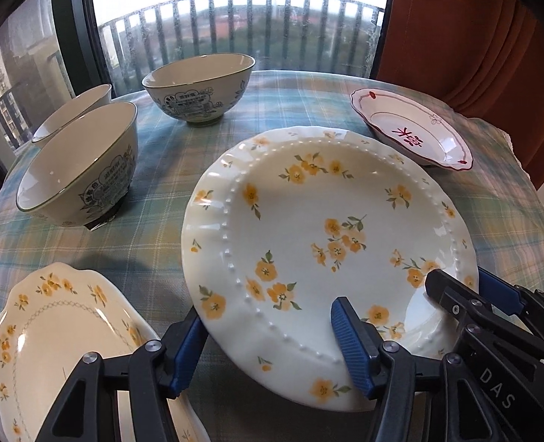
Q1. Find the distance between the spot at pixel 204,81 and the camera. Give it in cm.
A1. approx. 17 cm

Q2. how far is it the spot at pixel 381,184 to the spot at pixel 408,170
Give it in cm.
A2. approx. 3 cm

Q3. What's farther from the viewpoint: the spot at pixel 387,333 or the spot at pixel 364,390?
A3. the spot at pixel 387,333

